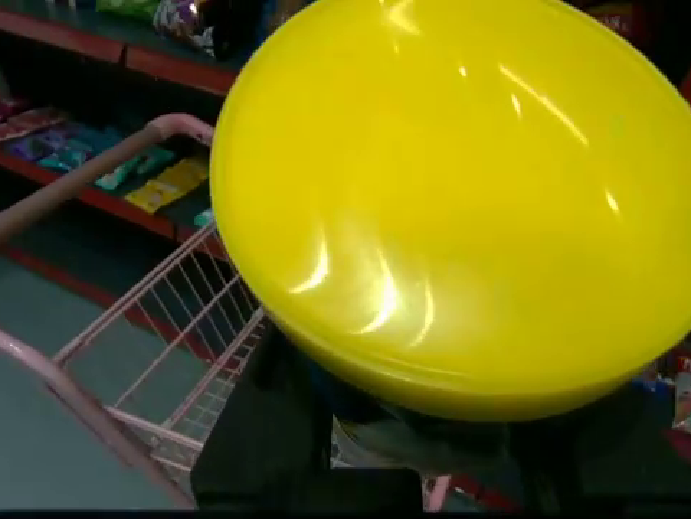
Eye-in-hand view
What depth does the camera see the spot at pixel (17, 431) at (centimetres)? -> 129 cm
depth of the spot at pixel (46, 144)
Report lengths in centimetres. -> 130 cm
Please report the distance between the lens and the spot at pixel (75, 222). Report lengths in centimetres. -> 168 cm
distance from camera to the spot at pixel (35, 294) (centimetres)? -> 160 cm
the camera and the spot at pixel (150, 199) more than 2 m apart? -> No
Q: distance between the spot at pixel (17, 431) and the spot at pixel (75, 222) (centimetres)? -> 71 cm
